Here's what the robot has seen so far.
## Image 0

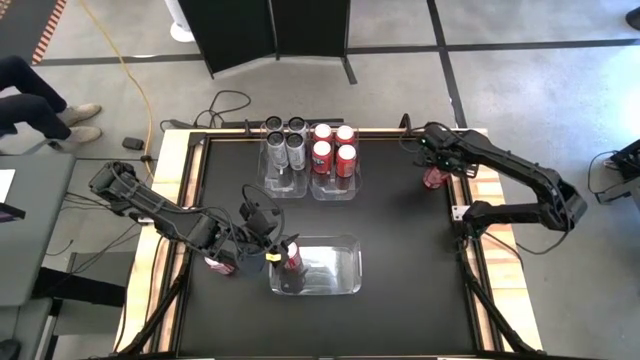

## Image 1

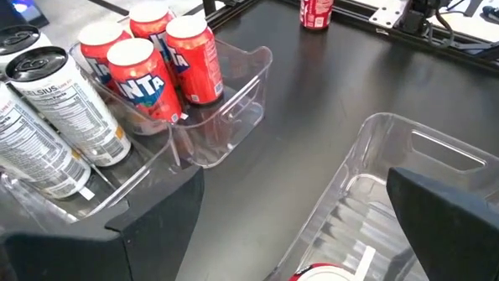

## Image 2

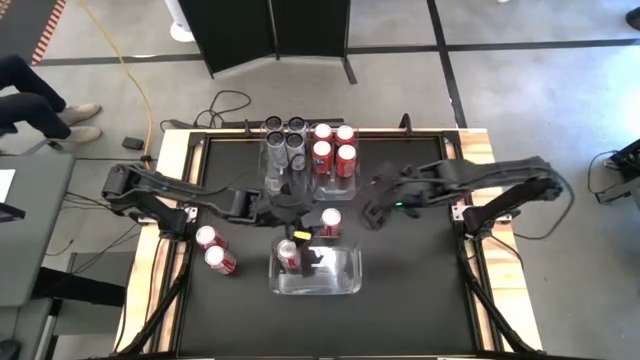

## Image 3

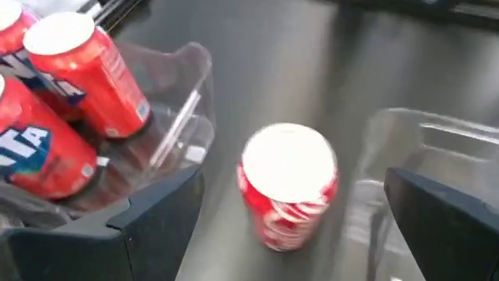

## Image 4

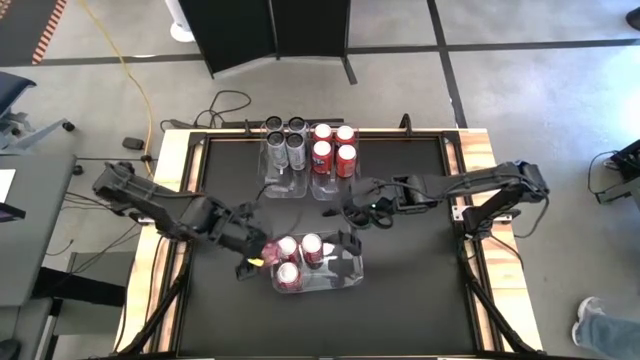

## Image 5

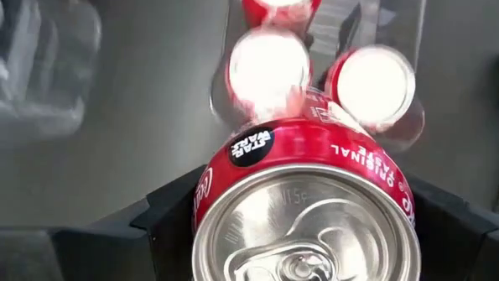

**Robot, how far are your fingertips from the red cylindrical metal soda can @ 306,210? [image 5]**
43 millimetres.

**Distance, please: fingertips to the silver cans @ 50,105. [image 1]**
290 millimetres.

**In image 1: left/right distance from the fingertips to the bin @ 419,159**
Right: 161 millimetres.

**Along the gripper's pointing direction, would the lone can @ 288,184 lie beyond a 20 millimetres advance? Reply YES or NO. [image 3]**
YES.

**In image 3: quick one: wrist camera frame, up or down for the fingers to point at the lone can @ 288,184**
Down.

